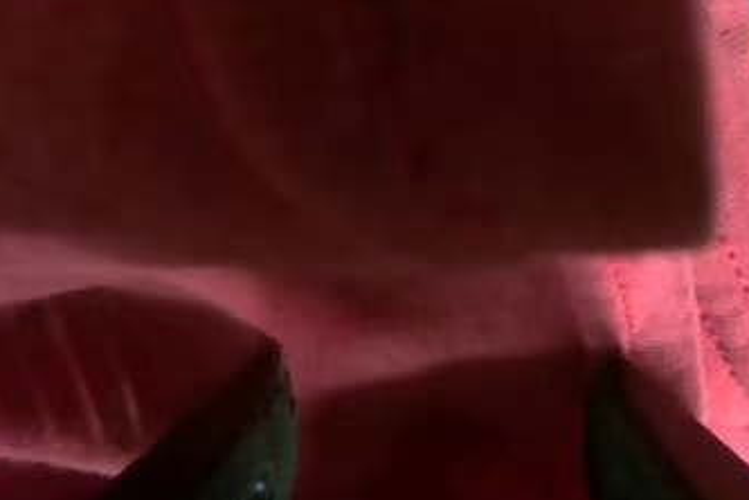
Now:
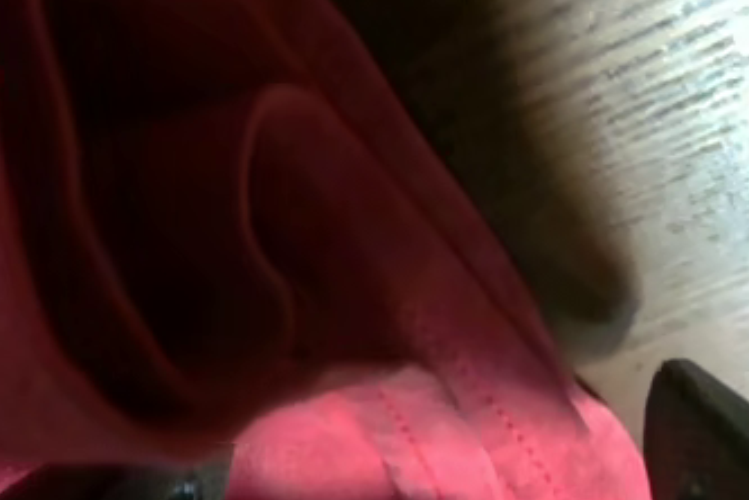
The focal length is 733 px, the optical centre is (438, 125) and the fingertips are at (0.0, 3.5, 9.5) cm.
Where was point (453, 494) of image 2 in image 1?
[648, 348]
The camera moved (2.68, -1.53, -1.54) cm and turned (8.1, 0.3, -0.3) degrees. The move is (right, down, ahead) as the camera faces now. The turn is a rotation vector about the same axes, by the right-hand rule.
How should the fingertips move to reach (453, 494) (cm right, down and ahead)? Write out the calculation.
Match in image 1: (648, 348)
Lens distortion: small
With the camera's turn undone = (648, 348) rotated by (-8.1, -0.3, 0.3) degrees = (654, 468)
Parallax in x = 654 - 453 = 201 px
Pixels from centre = 654 - 438 = 216 px
Depth = (focal length · move right - pixels from centre · move ahead) / parallax = (733 · 2.68 - 216 · (-1.54)) / 201 = (1964.44 - (-332.64)) / 201 = 2297.08 / 201 = 11.4 cm
Right of the camera = (x - centre x) · depth / focal length = (453 - 438) · 11.4 / 733 = 0.2 cm
Down from the camera = (y - centre y) · depth / focal length = (494 - 125) · 11.4 / 733 = 5.7 cm
Offset = (right, down, depth) - fingertips = (0.2, 5.7, 11.4) - (0.0, 3.5, 9.5) = (0.2, 2.2, 1.9) cm
Would closing now pinch that exact spot? no
